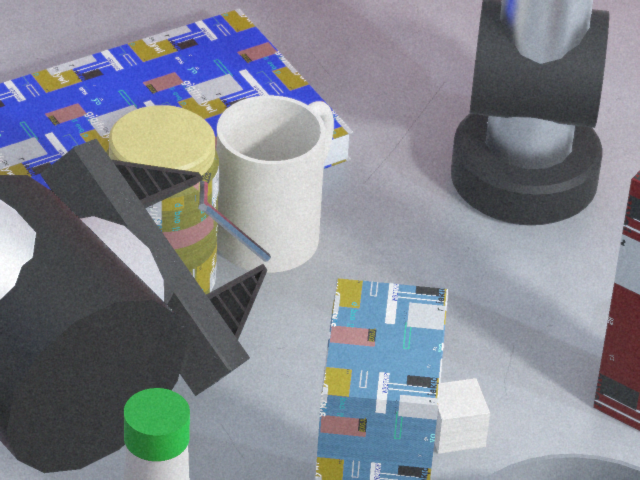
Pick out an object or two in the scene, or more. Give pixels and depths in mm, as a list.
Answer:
- block (461, 417): 1555 mm

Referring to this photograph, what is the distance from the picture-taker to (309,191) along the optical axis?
165.7 centimetres

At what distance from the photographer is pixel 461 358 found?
1636mm

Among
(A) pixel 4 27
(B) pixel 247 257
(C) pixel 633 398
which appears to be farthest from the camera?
(A) pixel 4 27

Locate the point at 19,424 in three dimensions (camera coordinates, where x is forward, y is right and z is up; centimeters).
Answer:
(124.5, -14.5, -8.9)

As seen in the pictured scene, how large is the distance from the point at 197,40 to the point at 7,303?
24.13 inches

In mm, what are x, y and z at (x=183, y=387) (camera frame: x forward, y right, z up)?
(1605, -85, -92)

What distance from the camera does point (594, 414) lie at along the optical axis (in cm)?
160.4

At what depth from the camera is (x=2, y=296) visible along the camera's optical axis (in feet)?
4.09

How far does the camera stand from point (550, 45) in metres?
1.66

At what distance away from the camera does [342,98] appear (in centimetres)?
182.8

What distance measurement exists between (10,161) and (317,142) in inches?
8.63

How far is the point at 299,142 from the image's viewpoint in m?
1.69

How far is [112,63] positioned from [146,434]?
685 mm

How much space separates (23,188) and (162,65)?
51.2 centimetres

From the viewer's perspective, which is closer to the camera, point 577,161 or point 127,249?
point 127,249

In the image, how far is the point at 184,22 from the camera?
1886 millimetres

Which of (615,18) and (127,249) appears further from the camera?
(615,18)
